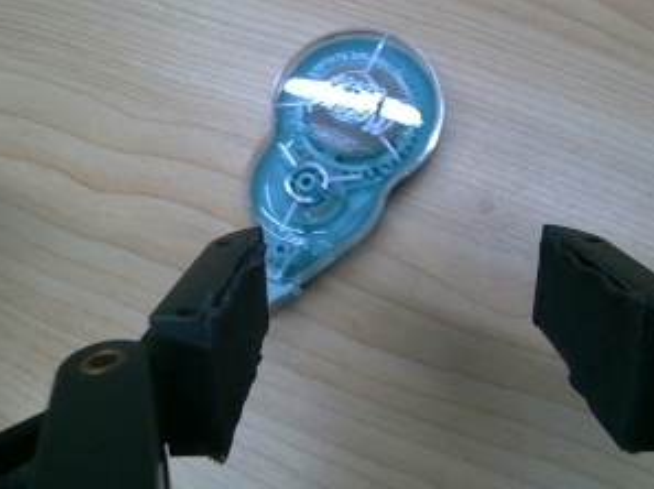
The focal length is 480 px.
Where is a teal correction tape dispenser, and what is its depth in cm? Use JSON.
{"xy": [360, 106], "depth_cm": 14.0}
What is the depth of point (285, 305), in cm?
13.7
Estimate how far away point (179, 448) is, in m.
0.07
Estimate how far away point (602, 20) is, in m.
0.15
